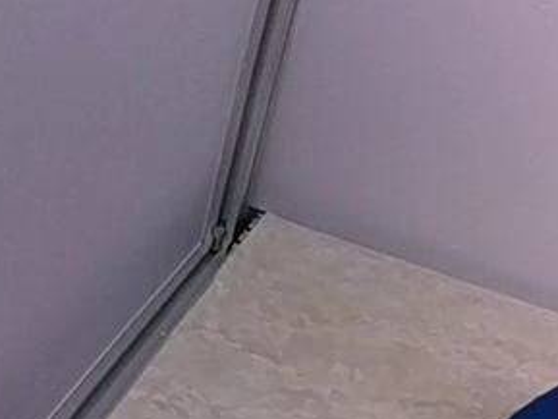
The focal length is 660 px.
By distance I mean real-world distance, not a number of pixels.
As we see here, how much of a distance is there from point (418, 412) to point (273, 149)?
0.306 m

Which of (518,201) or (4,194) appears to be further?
(518,201)

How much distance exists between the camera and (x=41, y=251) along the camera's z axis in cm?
34.3

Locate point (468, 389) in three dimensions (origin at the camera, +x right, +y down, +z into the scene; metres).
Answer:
(0.138, 0.132, 0.473)

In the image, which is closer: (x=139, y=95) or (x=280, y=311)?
(x=139, y=95)

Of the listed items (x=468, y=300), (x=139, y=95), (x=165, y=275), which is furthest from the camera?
(x=468, y=300)

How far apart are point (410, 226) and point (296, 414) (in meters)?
0.276

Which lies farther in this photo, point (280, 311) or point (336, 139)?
point (336, 139)

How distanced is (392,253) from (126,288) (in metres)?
0.282

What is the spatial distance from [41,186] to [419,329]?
0.329 m

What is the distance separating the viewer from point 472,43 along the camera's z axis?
56.4 centimetres

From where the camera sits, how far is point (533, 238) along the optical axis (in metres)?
0.608

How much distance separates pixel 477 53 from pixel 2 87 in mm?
425

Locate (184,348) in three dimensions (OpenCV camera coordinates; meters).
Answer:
(-0.064, 0.093, 0.446)

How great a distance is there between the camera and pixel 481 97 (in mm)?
577

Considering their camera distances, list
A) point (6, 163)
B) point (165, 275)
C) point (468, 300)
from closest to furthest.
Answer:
point (6, 163) → point (165, 275) → point (468, 300)

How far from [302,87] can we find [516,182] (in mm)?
216

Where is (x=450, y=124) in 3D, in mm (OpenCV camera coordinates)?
(154, -77, 594)

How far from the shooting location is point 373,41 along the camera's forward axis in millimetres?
589

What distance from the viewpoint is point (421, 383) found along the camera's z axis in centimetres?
46.9

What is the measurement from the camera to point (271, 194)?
670 millimetres

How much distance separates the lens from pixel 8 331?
0.331m

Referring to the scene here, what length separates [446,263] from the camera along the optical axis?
0.641m
